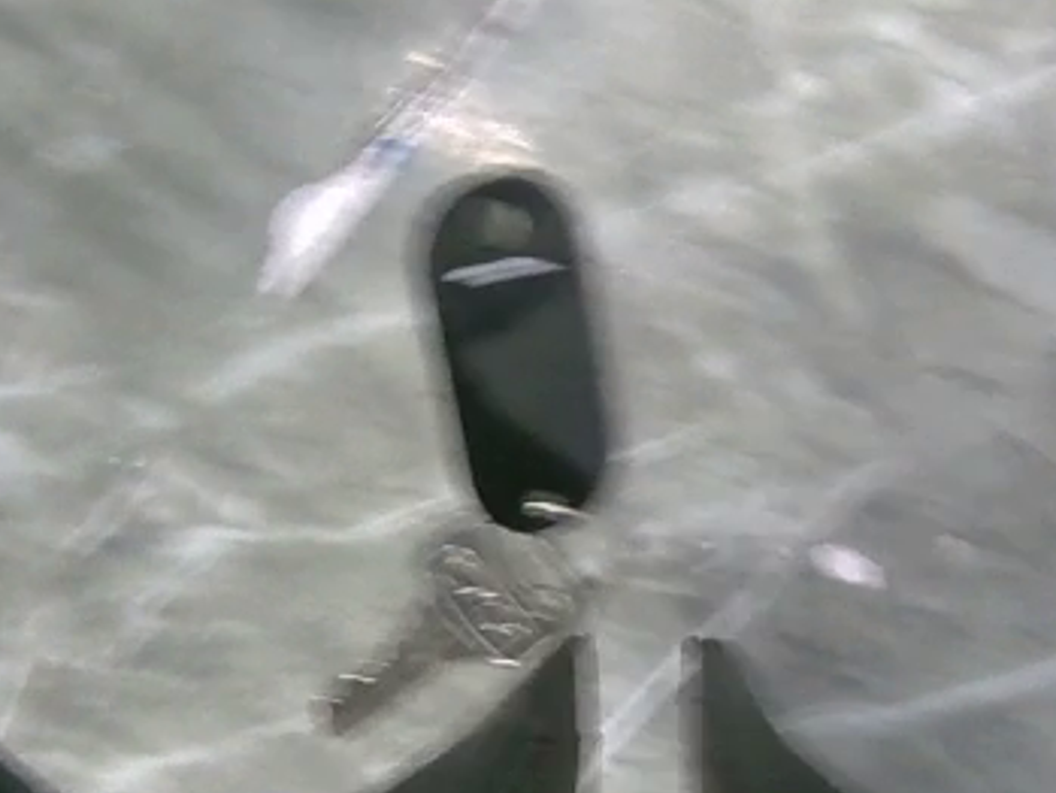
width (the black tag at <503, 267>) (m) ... 0.022
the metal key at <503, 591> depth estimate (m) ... 0.181
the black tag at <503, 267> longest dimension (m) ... 0.045
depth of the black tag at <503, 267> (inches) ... 6.3
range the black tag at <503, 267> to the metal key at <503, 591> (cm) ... 4.9
